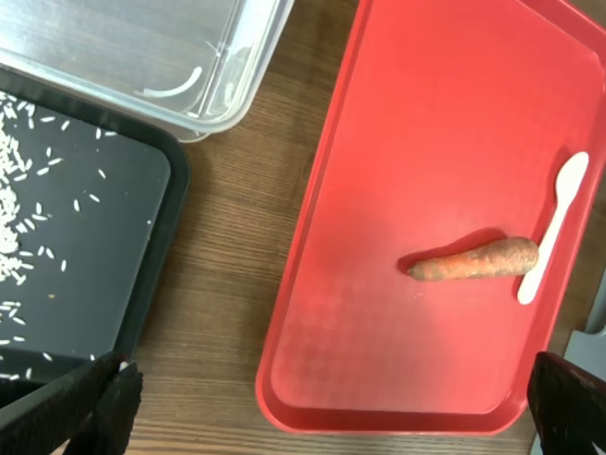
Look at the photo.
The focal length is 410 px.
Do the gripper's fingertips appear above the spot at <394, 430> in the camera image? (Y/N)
Y.
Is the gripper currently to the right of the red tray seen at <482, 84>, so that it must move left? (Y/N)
N
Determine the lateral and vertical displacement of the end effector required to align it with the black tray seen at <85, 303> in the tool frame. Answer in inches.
Shift 6in left and 3in down.
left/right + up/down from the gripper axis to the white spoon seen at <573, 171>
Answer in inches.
Move 9in right and 2in down.
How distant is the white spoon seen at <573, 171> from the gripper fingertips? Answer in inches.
15in from the fingertips.
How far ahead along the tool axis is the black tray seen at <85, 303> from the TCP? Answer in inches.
The black tray seen at <85, 303> is 5in ahead.
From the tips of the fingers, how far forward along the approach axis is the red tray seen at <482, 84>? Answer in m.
The red tray seen at <482, 84>: 0.30m.
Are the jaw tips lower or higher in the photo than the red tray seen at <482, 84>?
The jaw tips are lower in the photo.
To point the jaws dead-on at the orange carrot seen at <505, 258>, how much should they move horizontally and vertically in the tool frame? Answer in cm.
Shift 15cm right and 11cm down.
